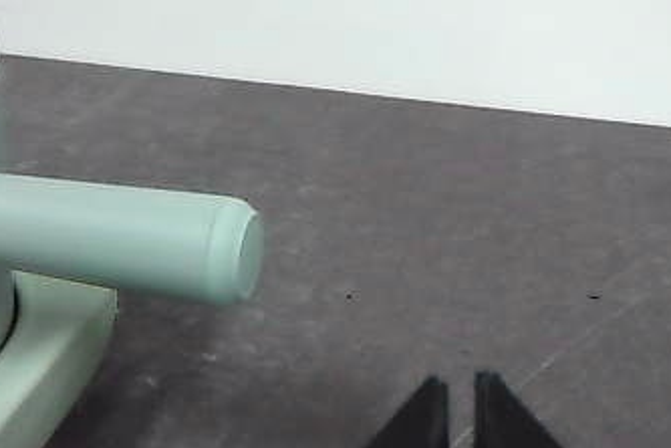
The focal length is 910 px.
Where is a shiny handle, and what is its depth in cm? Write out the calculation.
Location: (180, 243)
Opposite edges: (98, 283), (110, 187)
Apparent size = √((110 - 98)² + (283 - 187)²) = 97 px
Real size ≈ 2.7 cm
Distance from the camera = focal length × real size / apparent size = 910 × 2.7 / 97 = 25.3 cm
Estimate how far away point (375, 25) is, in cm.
71.5
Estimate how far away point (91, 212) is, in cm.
25.2
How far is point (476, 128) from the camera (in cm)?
69.1
